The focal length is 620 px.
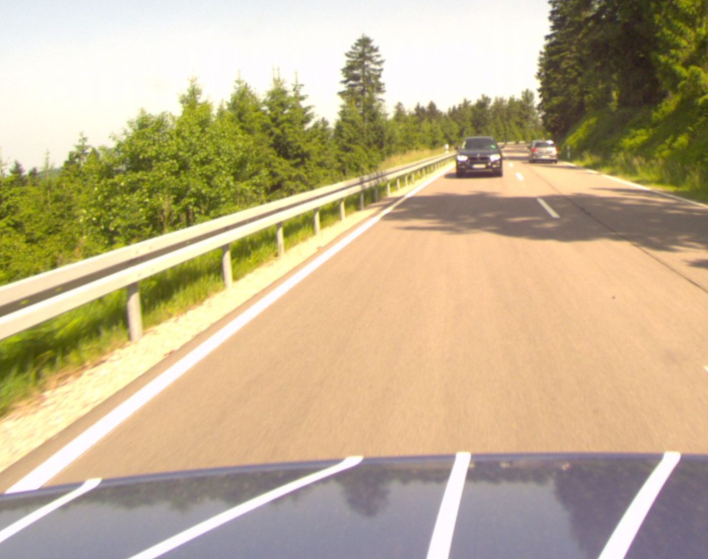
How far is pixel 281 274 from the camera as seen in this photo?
342 inches

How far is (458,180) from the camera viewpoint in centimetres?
2385

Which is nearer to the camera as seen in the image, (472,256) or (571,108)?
(472,256)

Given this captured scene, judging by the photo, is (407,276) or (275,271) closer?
(407,276)

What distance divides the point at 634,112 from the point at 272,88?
2515 centimetres

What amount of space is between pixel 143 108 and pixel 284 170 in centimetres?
1428

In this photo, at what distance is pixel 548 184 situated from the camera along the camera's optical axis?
20244 millimetres

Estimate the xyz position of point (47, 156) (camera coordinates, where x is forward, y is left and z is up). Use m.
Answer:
(40.23, 17.96, 7.64)

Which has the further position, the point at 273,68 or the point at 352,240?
the point at 273,68

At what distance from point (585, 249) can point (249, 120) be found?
35.6 meters

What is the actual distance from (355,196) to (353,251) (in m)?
4.50

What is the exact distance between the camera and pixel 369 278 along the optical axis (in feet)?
26.1

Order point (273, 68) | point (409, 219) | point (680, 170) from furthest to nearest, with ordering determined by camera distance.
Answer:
point (273, 68) > point (680, 170) > point (409, 219)

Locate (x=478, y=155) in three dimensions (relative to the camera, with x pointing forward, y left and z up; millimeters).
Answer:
(25751, -5411, 5213)

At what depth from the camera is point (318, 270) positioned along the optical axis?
899 centimetres

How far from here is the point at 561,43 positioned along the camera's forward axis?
221 ft

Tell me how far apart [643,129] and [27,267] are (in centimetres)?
3087

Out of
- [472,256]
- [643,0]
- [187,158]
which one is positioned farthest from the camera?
[643,0]

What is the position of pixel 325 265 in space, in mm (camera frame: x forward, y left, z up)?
(8847, 325, 206)

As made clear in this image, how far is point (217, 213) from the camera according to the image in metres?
28.0

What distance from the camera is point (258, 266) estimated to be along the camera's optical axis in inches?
355

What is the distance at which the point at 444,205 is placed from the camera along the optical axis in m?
15.4

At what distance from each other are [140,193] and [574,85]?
5537 centimetres
